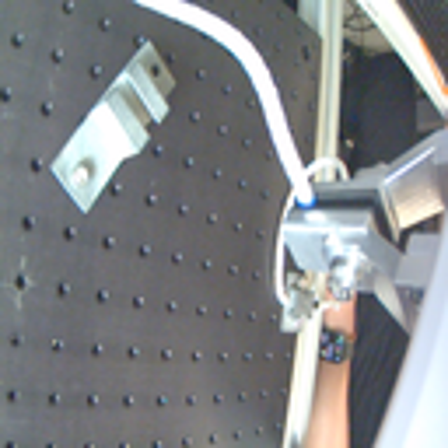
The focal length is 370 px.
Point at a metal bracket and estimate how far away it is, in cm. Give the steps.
Pixel: (113, 131)
Opposite edges: (69, 190), (164, 68)
Size in pixels = sqrt((164 - 69)**2 + (190 - 68)**2) = 155 px
Actual size ~ 8.5 cm
Depth = focal length * actual size / size in pixels = 370 * 8.5 / 155 = 20.3 cm
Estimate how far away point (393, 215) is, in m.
0.122
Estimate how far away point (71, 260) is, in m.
0.202
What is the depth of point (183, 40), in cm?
24.6
